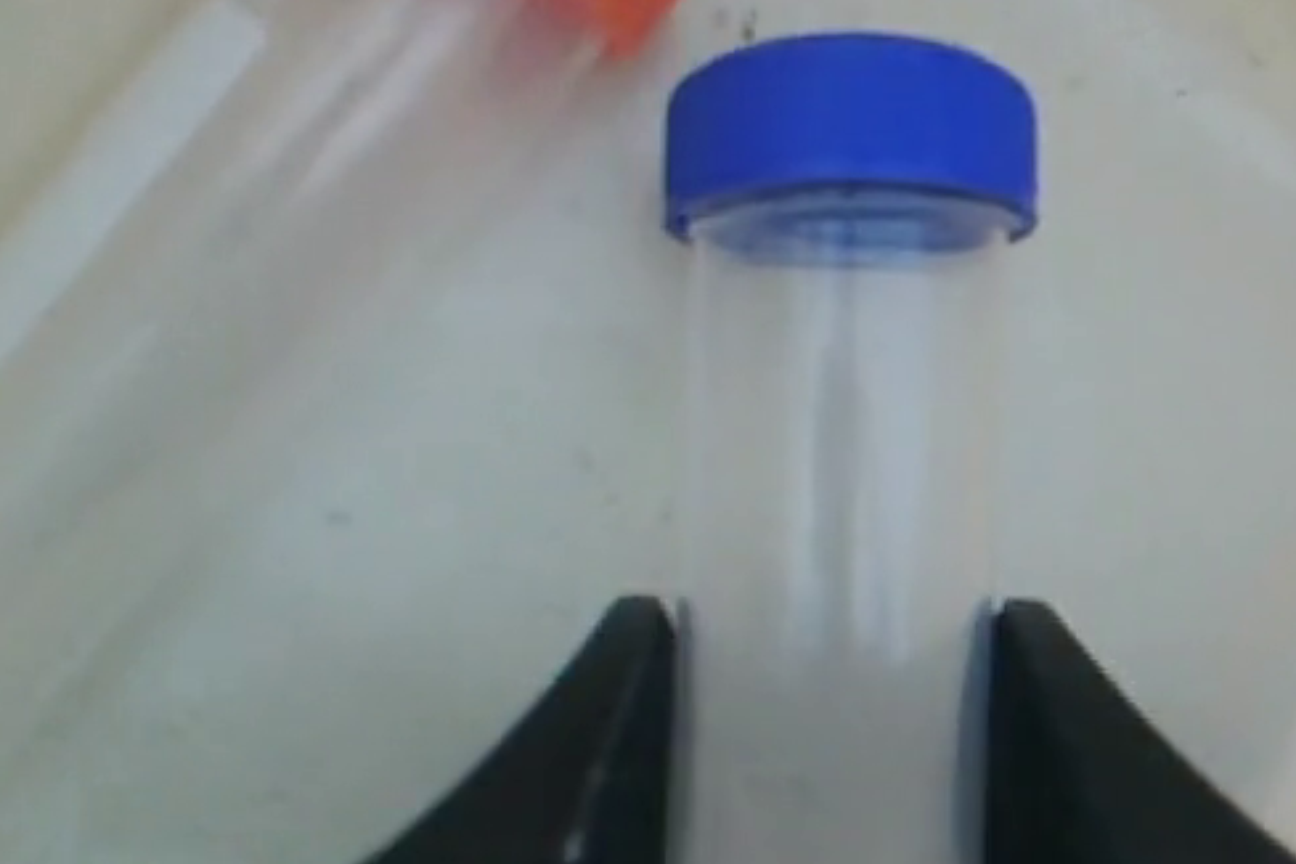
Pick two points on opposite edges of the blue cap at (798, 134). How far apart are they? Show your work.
Actual size: about 2.9 cm
Edges: (668, 135), (1034, 133)
Size in the image = sqrt((1034 - 668)^2 + (135 - 133)^2) = 366 px
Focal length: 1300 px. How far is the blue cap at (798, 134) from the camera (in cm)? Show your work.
Distance = focal length * actual size / size in the image = 1300 * 2.9 / 366 = 10.3 cm
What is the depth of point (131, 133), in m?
0.124
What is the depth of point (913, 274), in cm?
10.1
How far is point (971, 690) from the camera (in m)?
0.101
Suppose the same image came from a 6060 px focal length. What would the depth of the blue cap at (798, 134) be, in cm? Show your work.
Distance = focal length * actual size / size in the image = 6060 * 2.9 / 366 = 48.0 cm
